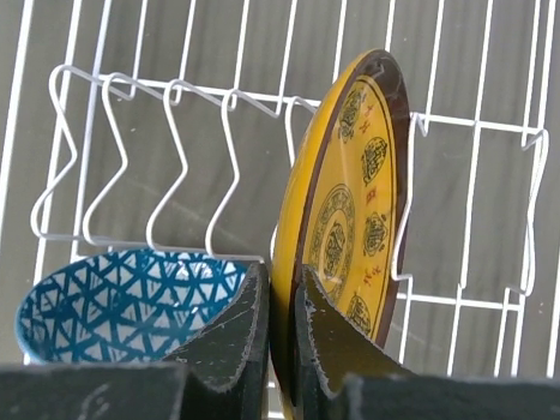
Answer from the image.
Input: Checking: how far is the surface at (488, 109) from the surface at (157, 120) (cm)?
Output: 21.7 cm
Input: Give me the range from the camera to the surface at (451, 28). Report lengths in cm.
Output: 30.8 cm
Input: is the surface at (296, 299) behind the surface at (157, 120) depth-wise
Output: no
